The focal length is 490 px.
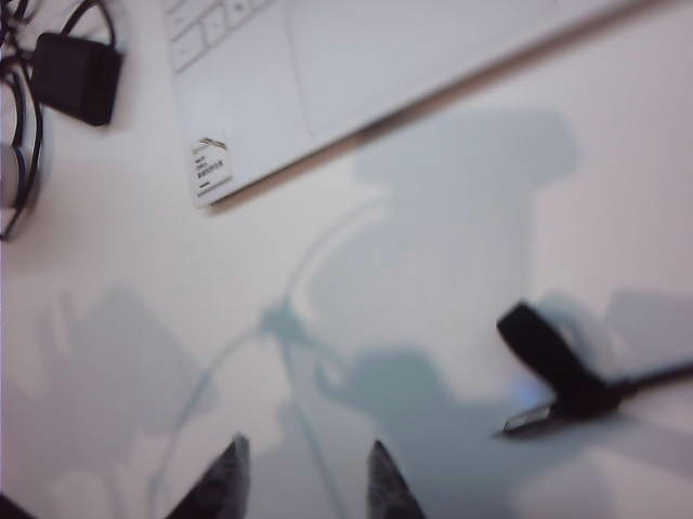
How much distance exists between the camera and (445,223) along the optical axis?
19.4cm

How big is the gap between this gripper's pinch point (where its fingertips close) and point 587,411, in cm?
10.4

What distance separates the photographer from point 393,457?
0.696ft

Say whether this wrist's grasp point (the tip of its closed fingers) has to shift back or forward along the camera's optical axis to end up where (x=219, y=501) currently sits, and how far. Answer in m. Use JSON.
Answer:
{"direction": "back", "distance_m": 0.018}

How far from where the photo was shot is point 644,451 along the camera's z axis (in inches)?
6.06

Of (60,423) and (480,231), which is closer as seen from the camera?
(480,231)

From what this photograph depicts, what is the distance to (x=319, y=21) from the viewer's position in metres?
0.225

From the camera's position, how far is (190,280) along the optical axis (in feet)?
0.978

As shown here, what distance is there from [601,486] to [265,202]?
0.189m

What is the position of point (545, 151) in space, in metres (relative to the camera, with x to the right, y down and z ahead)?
(0.067, -0.037, 0.171)

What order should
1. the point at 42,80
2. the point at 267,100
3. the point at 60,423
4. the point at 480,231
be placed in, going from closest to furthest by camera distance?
the point at 480,231 → the point at 267,100 → the point at 42,80 → the point at 60,423

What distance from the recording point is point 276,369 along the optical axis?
25.4 centimetres

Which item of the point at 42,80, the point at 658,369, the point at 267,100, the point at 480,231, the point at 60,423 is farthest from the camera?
the point at 60,423

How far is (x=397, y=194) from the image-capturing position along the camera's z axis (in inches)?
8.15

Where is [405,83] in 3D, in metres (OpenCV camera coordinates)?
(0.021, -0.070, 0.199)

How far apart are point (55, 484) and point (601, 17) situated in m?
0.514

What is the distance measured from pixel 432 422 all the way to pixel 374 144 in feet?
0.392

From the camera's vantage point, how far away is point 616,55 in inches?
6.24

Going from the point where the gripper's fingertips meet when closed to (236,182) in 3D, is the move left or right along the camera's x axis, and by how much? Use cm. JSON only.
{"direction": "left", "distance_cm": 5.2}

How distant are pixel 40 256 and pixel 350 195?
338mm

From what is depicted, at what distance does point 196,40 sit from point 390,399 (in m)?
0.222

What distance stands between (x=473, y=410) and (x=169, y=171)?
0.229m

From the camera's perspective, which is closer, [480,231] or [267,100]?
[480,231]

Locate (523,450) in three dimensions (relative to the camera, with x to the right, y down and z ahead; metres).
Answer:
(0.061, 0.069, 0.178)

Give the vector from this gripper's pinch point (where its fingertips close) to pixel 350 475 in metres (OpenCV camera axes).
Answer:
(0.008, 0.063, 0.132)

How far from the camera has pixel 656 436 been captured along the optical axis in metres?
0.152

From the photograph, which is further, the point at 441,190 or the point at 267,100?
the point at 267,100
